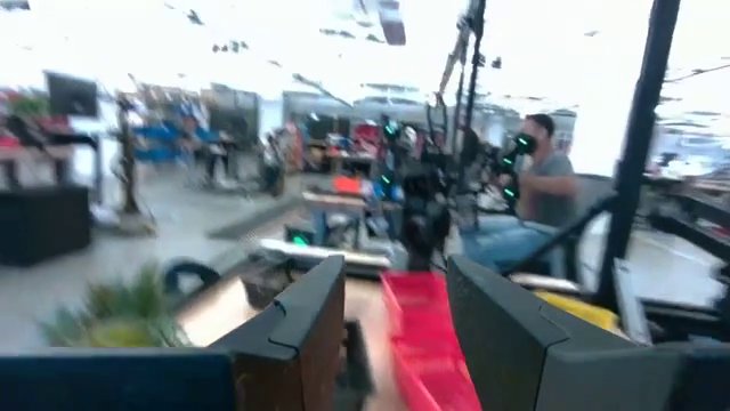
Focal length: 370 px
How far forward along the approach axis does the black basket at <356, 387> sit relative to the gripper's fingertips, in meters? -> 0.216
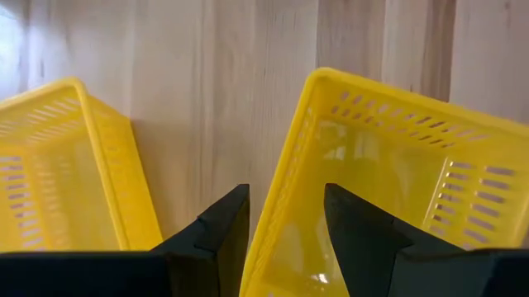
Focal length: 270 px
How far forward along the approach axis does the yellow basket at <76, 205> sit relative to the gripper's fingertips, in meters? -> 0.078
